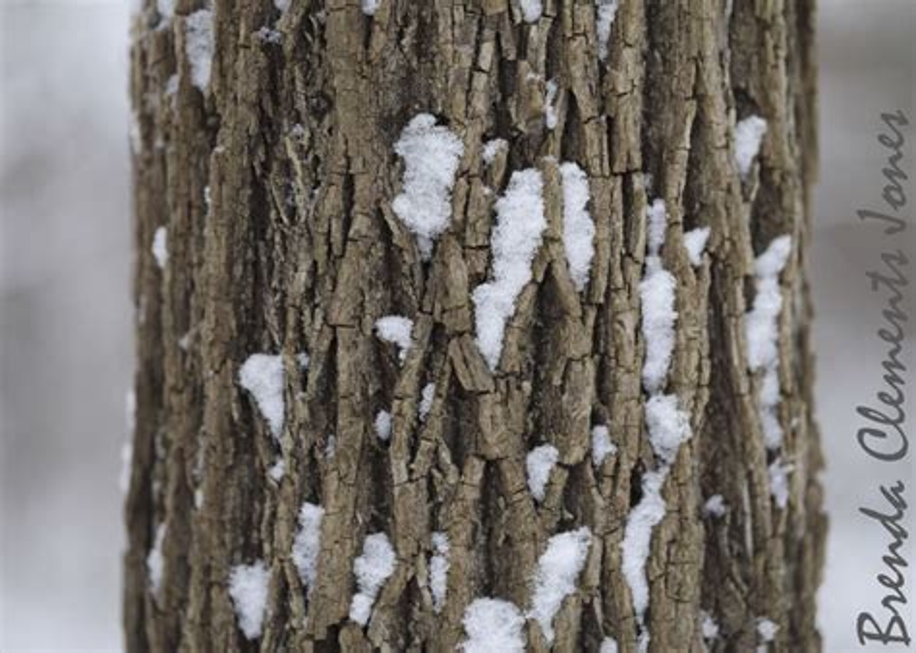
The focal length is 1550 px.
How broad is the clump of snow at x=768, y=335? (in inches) 0.6in.
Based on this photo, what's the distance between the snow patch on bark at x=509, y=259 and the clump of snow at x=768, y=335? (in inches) 5.6in.
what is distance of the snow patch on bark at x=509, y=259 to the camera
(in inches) 26.1in.
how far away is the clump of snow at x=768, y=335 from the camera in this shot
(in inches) 28.5in.
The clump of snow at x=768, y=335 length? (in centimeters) 9.7cm.
